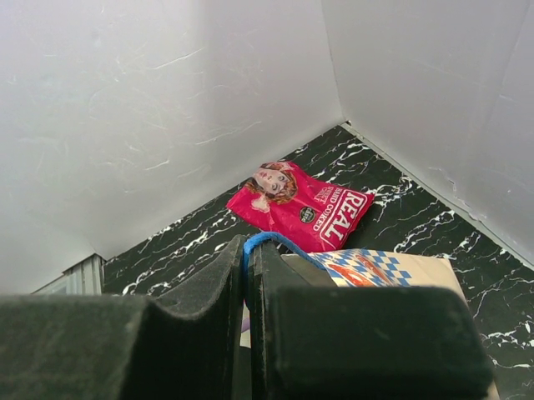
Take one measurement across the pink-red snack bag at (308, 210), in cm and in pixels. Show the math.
Real size ≈ 22.7 cm
Edges: (244, 185), (354, 228)
Size in the image = √((354 - 244)² + (228 - 185)²) = 118 px
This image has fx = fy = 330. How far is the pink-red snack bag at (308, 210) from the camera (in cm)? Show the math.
Distance = focal length × real size / size in the image = 330 × 22.7 / 118 = 63.5 cm
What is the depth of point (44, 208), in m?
0.70
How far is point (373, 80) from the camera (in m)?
0.67
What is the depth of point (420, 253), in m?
0.57
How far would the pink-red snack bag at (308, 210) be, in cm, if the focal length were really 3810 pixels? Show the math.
Distance = focal length × real size / size in the image = 3810 × 22.7 / 118 = 732.9 cm
